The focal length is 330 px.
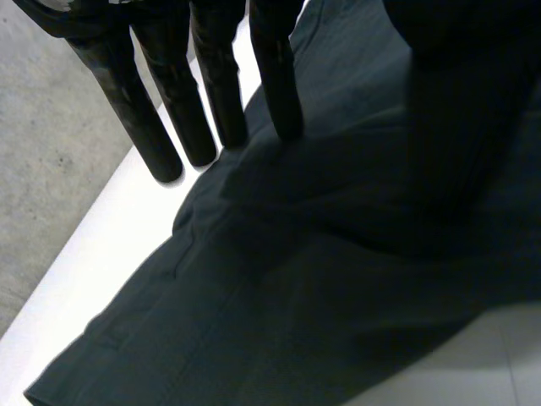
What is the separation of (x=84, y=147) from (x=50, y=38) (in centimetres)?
20.1

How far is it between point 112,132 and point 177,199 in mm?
328

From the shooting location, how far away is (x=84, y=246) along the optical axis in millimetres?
456

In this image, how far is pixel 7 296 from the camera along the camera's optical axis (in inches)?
17.31

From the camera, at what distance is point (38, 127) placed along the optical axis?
0.523 m

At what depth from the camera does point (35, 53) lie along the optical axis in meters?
0.547

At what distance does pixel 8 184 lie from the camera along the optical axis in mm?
472

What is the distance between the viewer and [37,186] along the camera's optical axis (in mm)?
500

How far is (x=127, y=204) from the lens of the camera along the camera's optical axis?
1.518 ft

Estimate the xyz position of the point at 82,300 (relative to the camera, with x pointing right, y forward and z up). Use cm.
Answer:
(-20.6, 35.9, -10.3)

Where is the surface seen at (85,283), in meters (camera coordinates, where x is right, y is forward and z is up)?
(-0.214, 0.380, -0.090)

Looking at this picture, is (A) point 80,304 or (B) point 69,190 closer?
(A) point 80,304

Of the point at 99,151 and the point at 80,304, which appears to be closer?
the point at 80,304

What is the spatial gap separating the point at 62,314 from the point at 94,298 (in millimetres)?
55

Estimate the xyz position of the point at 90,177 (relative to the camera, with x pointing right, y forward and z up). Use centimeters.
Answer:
(-31.2, 56.7, 4.9)

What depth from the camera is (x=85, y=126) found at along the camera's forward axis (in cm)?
58.3

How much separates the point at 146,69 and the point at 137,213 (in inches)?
17.19

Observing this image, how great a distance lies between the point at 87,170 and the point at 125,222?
0.207 metres

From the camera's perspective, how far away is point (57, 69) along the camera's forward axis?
570 mm
